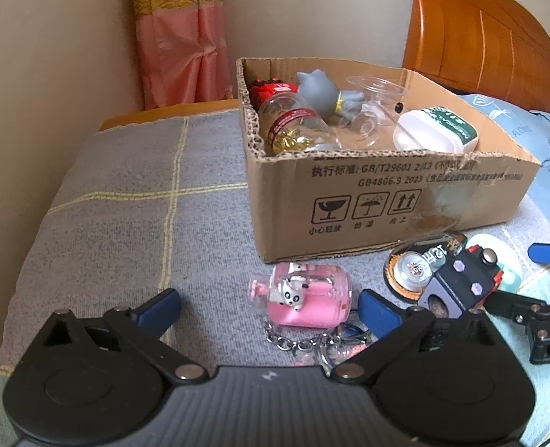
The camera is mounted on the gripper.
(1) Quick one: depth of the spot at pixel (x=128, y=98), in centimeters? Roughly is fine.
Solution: The camera is 54 centimeters from the spot at pixel (x=128, y=98).
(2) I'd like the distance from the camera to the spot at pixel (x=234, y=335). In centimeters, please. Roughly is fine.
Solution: Its depth is about 14 centimeters.
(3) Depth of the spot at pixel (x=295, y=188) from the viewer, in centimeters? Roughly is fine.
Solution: Close to 13 centimeters.
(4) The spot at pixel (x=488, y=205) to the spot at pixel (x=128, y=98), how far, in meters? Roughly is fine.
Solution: The distance is about 0.70 meters.
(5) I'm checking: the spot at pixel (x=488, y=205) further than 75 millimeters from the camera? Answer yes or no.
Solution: yes
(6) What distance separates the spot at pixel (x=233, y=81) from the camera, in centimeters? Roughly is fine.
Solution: Approximately 92 centimeters.
